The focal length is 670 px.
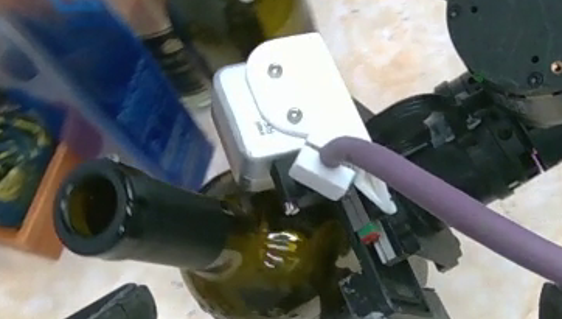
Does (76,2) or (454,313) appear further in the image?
(454,313)

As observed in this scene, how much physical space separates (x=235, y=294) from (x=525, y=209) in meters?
0.275

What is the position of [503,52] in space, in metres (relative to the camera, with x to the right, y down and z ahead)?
(0.070, -0.034, 0.208)

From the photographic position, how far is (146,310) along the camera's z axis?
0.145 meters

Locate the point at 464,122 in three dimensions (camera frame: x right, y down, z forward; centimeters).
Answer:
(7.7, -1.5, 27.7)

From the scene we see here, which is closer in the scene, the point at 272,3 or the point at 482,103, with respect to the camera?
the point at 482,103

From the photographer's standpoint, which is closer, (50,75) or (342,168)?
(342,168)

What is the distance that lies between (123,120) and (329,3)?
0.241 meters

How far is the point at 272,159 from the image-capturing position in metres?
0.228

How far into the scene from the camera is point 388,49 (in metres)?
0.544

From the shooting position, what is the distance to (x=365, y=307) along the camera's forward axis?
0.261 m

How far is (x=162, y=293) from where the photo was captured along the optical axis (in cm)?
50.1

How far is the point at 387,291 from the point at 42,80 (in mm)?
211

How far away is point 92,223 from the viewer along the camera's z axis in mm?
204

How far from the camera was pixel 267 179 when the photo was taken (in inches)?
9.36

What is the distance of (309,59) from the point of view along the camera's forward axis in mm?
241

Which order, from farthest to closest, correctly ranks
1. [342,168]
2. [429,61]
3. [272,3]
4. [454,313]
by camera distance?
1. [429,61]
2. [454,313]
3. [272,3]
4. [342,168]

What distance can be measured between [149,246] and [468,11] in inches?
4.93

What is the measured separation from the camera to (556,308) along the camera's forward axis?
5.09 inches

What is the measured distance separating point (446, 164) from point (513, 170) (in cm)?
2.8

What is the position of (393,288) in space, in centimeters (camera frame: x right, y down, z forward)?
(4.6, 5.3, 26.8)

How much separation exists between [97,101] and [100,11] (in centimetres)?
4.8

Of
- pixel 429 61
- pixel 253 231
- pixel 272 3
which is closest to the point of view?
pixel 253 231
